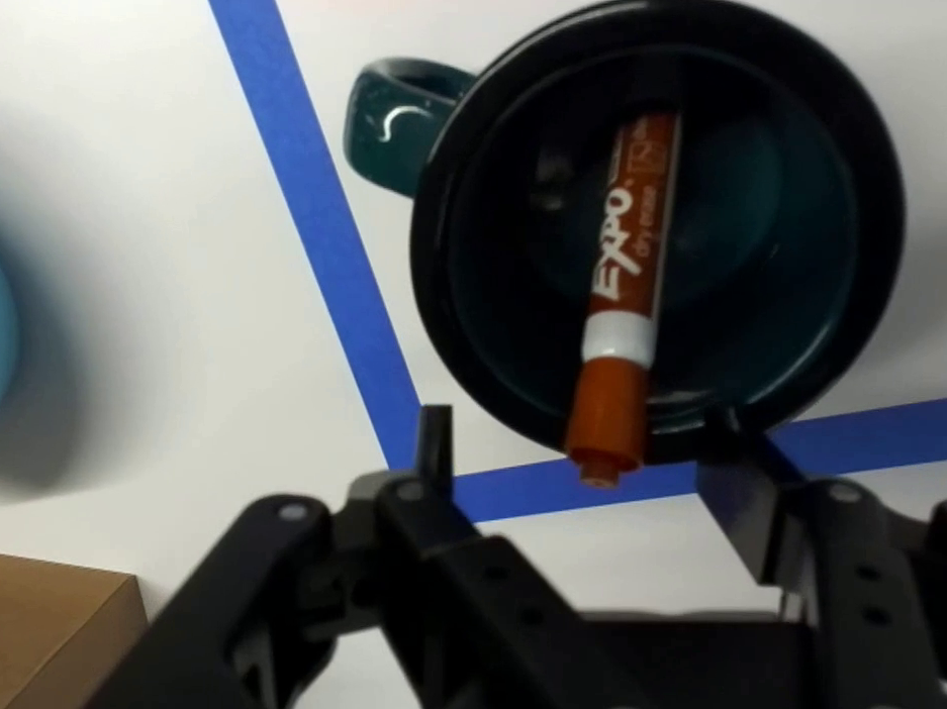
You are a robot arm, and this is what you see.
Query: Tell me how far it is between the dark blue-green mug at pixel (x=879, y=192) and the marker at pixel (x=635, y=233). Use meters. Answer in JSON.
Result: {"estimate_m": 0.053}
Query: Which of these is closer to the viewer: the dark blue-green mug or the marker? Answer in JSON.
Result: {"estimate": "dark blue-green mug"}
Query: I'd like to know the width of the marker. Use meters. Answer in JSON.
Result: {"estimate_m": 0.016}
